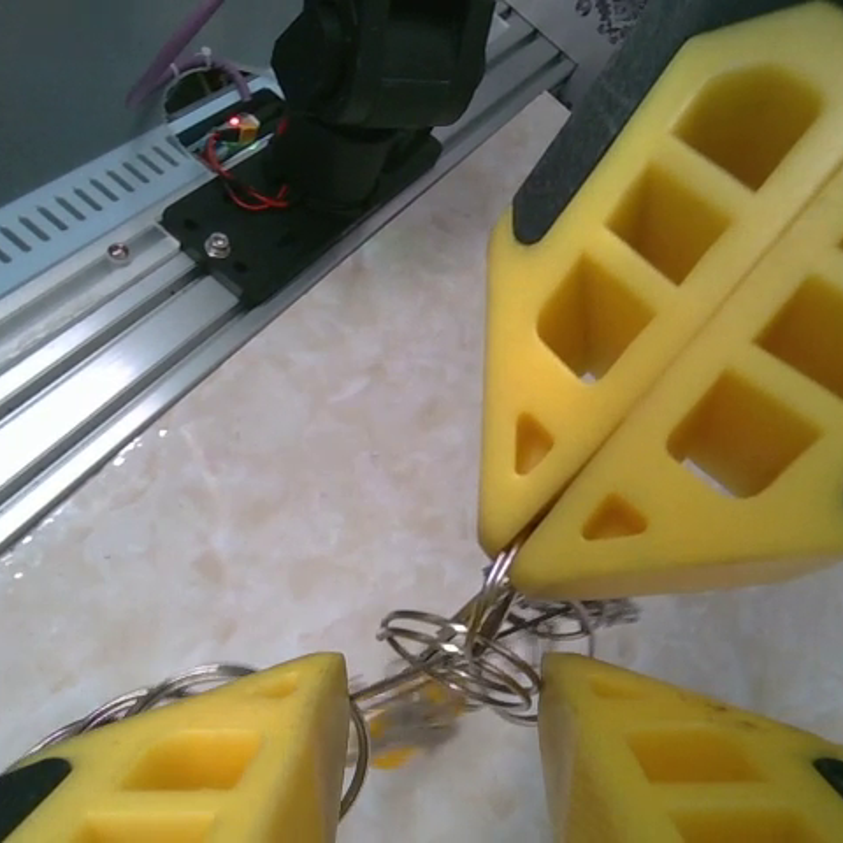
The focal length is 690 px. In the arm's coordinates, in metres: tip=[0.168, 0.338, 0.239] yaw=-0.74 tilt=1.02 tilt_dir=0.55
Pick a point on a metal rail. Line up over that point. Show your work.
Metal rail: pixel (36, 404)
Spot straight below the gripper: (207, 772)
Offset right in the image ≈ -0.097 m
Offset up in the image ≈ 0.145 m
Image right, in the arm's axes = (cos(yaw), sin(yaw)) = (cos(-0.74), sin(-0.74)) = (0.738, -0.674)
Image up, in the arm's axes = (-sin(yaw), cos(yaw)) = (0.674, 0.738)
Move = offset right · image right + offset up · image up = -0.097 · (0.738, -0.674) + 0.145 · (0.674, 0.738) = (0.026, 0.172) m
New position = tip + move = (0.168, 0.338) + (0.026, 0.172) = (0.194, 0.510) m
Distance to move = √(0.026² + 0.172²) = 0.174 m
Lined up to begin with (within 0.02 m)? 0.174 ≥ 0.02, so no
